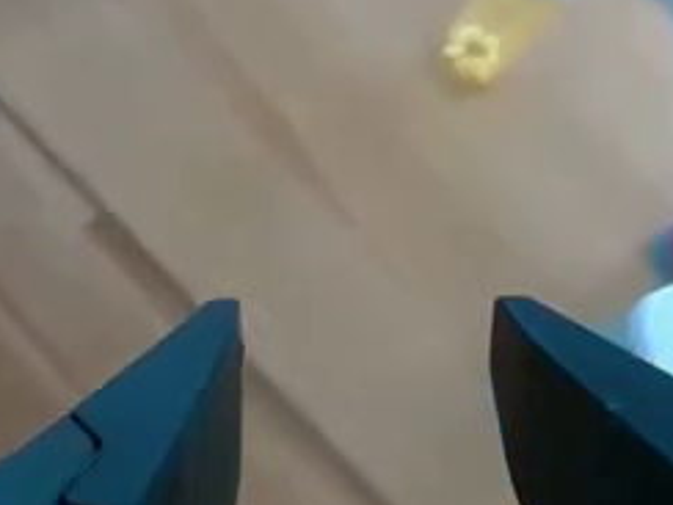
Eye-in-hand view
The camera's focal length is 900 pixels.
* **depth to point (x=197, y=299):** 25.1 cm.
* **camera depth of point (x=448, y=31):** 30.2 cm.
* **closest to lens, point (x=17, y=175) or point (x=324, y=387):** Point (x=324, y=387).
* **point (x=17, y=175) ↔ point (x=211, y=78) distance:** 16.8 cm.
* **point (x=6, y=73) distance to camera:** 25.8 cm.
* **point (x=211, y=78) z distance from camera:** 27.3 cm.
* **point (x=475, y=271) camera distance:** 27.3 cm.
